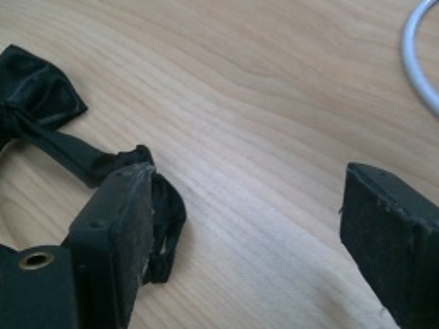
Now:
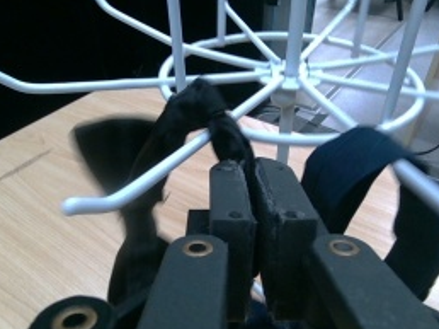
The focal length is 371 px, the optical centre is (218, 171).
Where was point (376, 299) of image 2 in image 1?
on the gripper
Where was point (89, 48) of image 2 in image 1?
out of view
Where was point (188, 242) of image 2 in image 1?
on the gripper
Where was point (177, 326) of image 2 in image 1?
on the gripper
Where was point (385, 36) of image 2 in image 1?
out of view
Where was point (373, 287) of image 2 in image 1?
on the gripper
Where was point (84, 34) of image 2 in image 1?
out of view
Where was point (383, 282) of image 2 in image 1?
on the gripper
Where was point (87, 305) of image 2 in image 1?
on the gripper
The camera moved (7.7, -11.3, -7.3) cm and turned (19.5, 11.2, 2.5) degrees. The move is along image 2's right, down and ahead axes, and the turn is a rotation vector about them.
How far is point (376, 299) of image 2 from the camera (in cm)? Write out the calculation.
Same point in image 1: it moves with the camera, so can't triangulate
Depth ≈ 5.7 cm
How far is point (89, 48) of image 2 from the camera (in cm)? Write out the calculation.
Same point in image 1: out of view, so can't triangulate
Depth ≈ 117.0 cm
